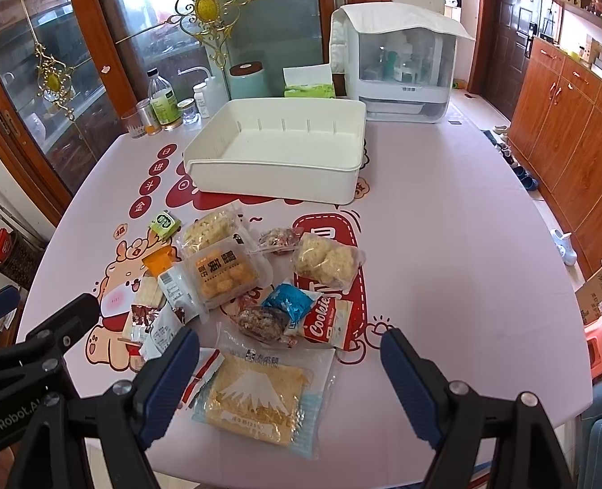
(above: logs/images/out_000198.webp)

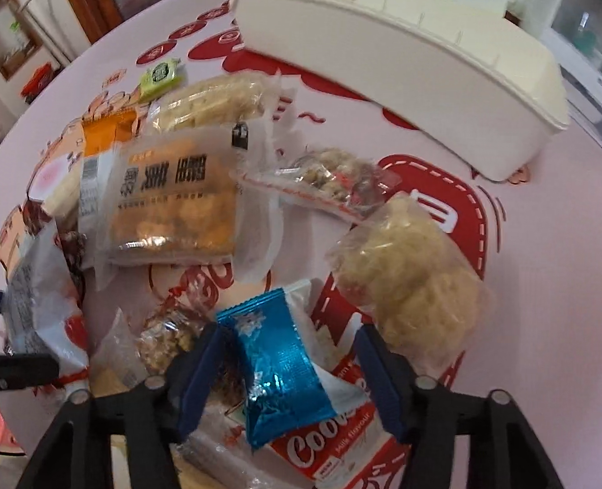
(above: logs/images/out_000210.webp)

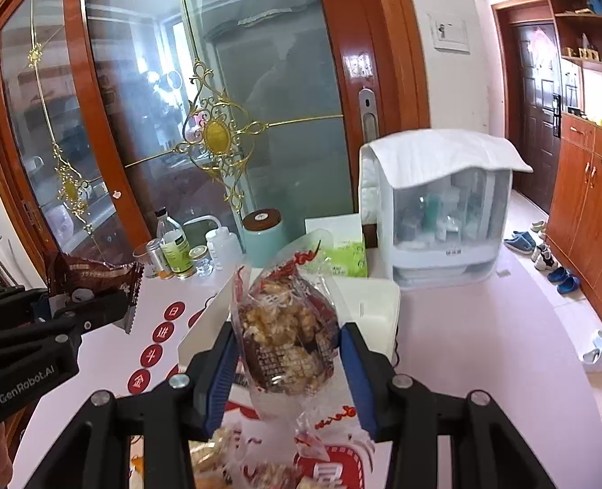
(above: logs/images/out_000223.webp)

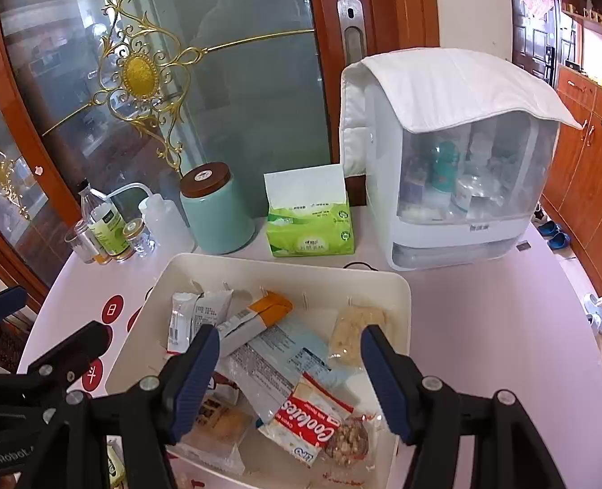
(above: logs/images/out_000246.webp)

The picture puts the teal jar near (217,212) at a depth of forty-one centimetres.
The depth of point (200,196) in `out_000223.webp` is sixty-seven centimetres.
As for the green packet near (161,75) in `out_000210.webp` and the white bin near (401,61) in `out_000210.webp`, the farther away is the green packet.
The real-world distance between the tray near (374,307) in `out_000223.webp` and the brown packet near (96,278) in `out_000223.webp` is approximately forty-three centimetres.
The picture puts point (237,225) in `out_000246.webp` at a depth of forty-four centimetres.
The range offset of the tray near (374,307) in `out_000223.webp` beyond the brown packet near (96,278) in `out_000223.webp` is thirty-two centimetres.
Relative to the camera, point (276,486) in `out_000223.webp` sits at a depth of twenty-three centimetres.
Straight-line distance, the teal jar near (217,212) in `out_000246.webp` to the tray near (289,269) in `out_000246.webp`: seventeen centimetres.
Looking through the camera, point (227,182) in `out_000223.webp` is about sixty-five centimetres away.
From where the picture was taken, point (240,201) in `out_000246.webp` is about forty-four centimetres away.
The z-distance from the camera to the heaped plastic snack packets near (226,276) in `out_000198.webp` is thirty-four centimetres.
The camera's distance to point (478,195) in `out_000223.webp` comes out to forty centimetres.
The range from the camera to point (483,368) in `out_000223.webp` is thirty-four centimetres.
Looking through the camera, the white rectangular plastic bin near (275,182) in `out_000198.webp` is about forty-three centimetres away.
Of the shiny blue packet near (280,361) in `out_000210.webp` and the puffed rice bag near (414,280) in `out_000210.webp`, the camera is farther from the puffed rice bag.
